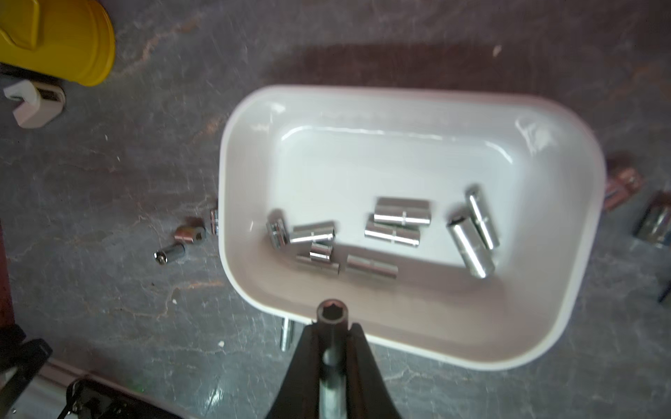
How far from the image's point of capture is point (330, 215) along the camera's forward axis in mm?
238

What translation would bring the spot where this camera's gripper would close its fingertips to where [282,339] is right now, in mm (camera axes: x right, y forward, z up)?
(-57, 180, -95)

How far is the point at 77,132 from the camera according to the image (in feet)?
1.039

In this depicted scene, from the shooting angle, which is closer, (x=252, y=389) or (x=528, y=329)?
(x=528, y=329)

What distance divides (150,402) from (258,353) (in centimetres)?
22.2

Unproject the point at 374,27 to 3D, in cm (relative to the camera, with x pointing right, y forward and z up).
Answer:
(3.7, 20.5, 14.6)

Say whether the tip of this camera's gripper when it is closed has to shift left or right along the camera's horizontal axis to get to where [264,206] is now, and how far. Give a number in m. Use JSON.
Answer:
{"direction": "left", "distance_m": 0.071}

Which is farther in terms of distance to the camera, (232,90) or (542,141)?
(232,90)

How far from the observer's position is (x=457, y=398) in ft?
0.769

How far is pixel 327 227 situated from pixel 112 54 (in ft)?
1.063

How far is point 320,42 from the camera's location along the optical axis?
219mm

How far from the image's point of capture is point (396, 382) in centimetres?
24.9

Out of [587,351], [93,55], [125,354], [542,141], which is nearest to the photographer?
[542,141]

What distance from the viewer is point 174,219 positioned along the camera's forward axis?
294 mm

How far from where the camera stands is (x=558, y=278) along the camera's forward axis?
144mm

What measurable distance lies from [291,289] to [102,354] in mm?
380

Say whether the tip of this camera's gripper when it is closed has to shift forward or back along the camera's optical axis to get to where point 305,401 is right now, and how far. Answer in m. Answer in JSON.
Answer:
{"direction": "back", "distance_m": 0.035}

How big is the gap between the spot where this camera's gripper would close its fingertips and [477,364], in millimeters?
128

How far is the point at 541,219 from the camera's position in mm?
163

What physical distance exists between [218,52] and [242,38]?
0.100 ft

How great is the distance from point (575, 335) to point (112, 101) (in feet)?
1.768

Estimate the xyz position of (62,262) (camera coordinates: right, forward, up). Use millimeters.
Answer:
(-413, 361, -80)

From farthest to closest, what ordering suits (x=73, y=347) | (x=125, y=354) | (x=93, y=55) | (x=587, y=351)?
(x=73, y=347) > (x=125, y=354) > (x=93, y=55) > (x=587, y=351)

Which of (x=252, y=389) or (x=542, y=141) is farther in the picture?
(x=252, y=389)

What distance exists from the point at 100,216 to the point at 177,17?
266 mm

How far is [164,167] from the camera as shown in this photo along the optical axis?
0.942 feet

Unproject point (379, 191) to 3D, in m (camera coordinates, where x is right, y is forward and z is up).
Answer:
(0.046, 0.221, 0.013)
